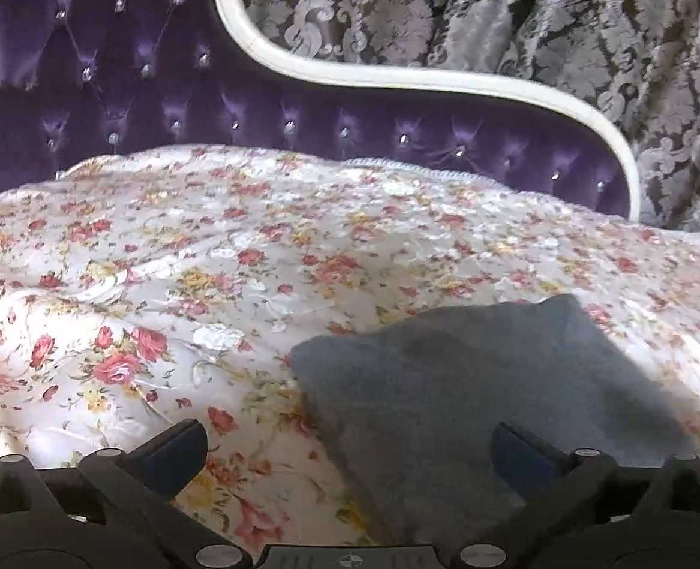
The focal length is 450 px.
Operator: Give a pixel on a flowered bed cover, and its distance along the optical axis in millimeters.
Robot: (x=176, y=282), 313 mm
